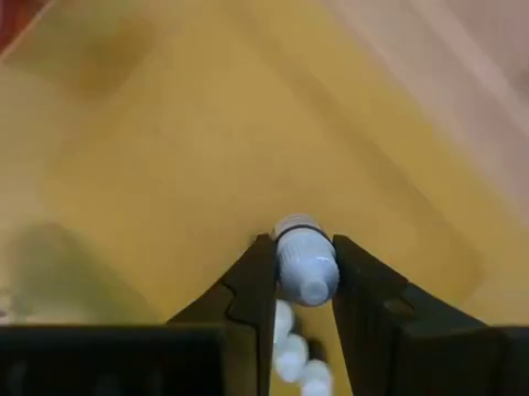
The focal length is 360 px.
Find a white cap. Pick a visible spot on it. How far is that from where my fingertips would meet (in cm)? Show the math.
Where the fingertips would meet: pixel (307, 258), depth: about 10.9 cm
White cap: pixel (291, 348), depth: about 17.4 cm
Forward = object depth - fingertip depth = 17.4 - 10.9 = 6.5 cm
Right of the fingertips: about -0.1 cm
Down from the fingertips: about 5.5 cm
Total distance = sqrt(forward^2 + right^2 + down^2) = sqrt(6.5^2 + (-0.1)^2 + 5.5^2) = 8.5 cm
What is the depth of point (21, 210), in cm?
21.5
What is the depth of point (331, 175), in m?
0.205
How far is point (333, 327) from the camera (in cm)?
21.2
